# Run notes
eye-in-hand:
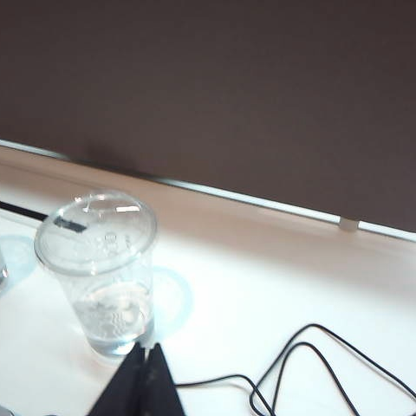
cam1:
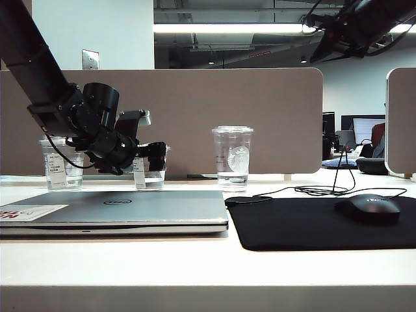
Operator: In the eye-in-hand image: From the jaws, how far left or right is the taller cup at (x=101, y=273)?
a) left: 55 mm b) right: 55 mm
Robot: a)
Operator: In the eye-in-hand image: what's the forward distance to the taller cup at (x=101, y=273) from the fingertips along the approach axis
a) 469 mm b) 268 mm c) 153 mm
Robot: c)
